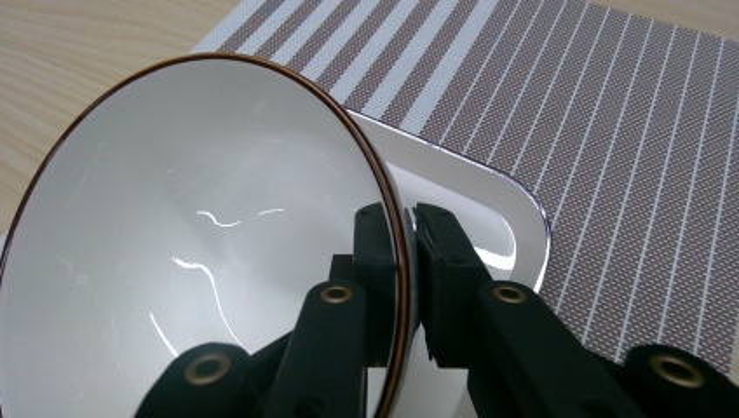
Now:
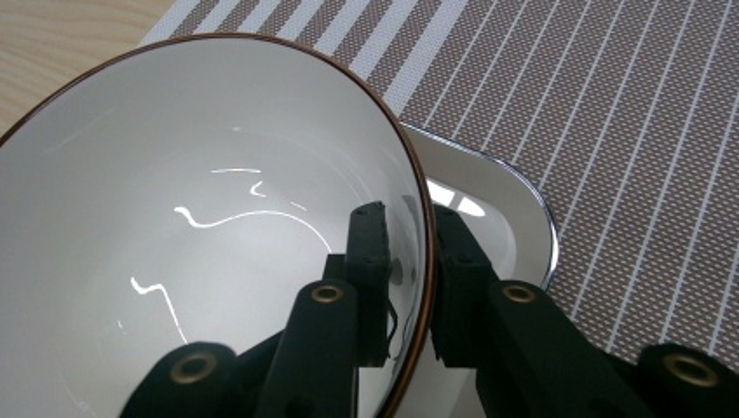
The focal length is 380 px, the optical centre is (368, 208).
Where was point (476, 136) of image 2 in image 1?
[483, 152]
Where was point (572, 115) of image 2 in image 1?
[556, 139]
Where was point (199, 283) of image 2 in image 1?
[254, 266]
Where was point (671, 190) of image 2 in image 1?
[632, 197]
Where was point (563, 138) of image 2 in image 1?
[550, 156]
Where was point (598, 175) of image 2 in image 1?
[577, 184]
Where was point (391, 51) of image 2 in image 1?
[409, 81]
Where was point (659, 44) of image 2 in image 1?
[617, 89]
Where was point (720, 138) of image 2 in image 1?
[664, 160]
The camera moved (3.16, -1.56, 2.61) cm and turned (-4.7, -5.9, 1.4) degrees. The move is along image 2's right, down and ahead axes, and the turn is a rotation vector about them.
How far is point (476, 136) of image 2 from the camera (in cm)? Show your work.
Match in image 1: (483, 152)
Lens distortion: small
With the camera's turn undone = (483, 152) rotated by (4.7, 5.9, -1.4) degrees = (528, 113)
Parallax in x = 528 - 476 = 52 px
Pixels from centre = 528 - 368 = 160 px
Depth = (focal length · move right - pixels from centre · move ahead) / parallax = (380 · 3.16 - 160 · 2.61) / 52 = (1200.8 - 417.6) / 52 = 783.2 / 52 = 15.1 cm
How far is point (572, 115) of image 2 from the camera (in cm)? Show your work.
Match in image 1: (556, 139)
Lens distortion: small
With the camera's turn undone = (556, 139) rotated by (4.7, 5.9, -1.4) degrees = (610, 96)
Parallax in x = 610 - 572 = 38 px
Pixels from centre = 610 - 368 = 242 px
Depth = (focal length · move right - pixels from centre · move ahead) / parallax = (380 · 3.16 - 242 · 2.61) / 38 = (1200.8 - 631.62) / 38 = 569.18 / 38 = 15.0 cm
